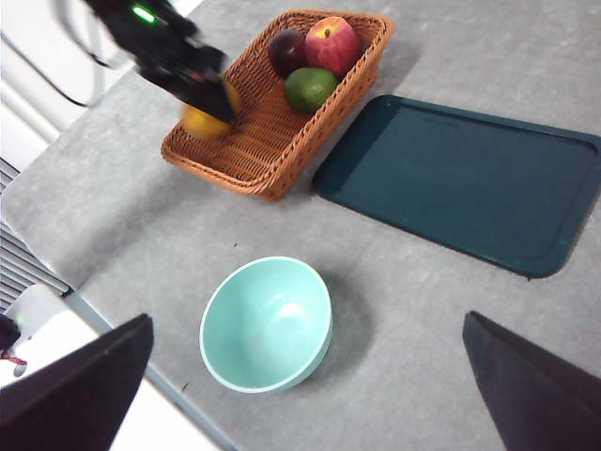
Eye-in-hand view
(1) If the camera swivels sideways, in which direction, left or right, does the dark tray at (500, 190) get centred before it is lost?
Solution: right
(2) To nest the small green light at (145, 14) onto the green fruit at (310, 85), which horizontal direction must the small green light at (145, 14) move as the camera sees it: right or left?
Solution: right
(3) If objects are stored in an array ordered by image column, with index 0 at the left, which gets index 0: the green fruit at (310, 85) or the small green light at (145, 14)?
Solution: the small green light
